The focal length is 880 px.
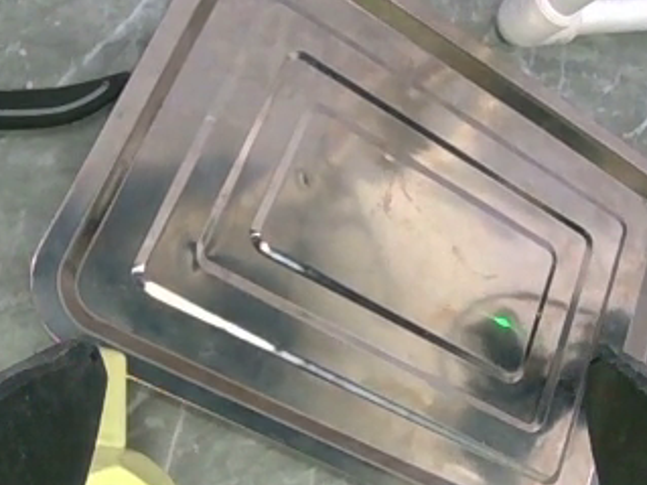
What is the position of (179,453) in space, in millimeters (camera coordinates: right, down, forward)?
(-66, 98, 410)

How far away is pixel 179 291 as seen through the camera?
424 millimetres

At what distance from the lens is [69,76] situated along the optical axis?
0.423m

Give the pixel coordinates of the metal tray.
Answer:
[370,191]

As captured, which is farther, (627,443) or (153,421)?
(153,421)

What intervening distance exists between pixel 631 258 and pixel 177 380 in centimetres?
30.2

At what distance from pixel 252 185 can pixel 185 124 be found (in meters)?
0.045

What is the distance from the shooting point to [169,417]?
1.349 ft

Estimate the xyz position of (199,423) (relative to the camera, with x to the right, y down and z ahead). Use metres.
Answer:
(-0.058, 0.085, 0.417)

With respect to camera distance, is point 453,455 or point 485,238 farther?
point 485,238

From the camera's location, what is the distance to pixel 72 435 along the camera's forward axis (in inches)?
5.43

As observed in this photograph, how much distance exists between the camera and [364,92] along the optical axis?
1.597 feet

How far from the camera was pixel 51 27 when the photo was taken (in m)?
0.424

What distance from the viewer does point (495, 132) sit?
52.0 centimetres

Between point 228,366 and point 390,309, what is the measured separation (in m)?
0.095

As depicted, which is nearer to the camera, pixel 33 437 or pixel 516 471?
pixel 33 437

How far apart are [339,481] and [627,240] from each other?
247mm

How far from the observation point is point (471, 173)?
50.6cm
